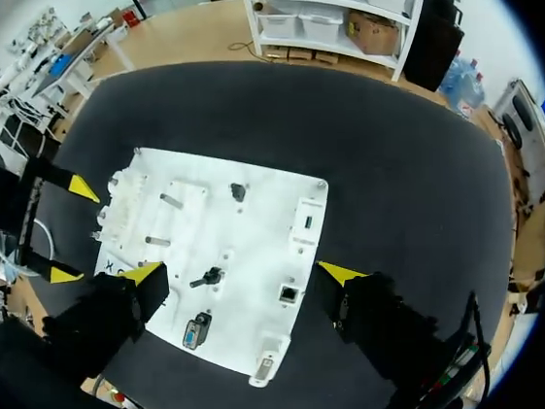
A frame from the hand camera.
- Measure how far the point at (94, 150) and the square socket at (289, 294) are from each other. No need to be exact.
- roughly 44 centimeters
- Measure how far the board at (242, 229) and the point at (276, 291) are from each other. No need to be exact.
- roughly 8 centimeters
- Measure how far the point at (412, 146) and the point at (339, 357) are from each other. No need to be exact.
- roughly 29 centimeters
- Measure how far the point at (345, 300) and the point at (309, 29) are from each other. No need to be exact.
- roughly 158 centimeters
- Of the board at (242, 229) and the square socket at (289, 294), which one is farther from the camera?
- The board is more distant.
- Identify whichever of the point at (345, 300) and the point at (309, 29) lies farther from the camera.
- That would be the point at (309, 29).
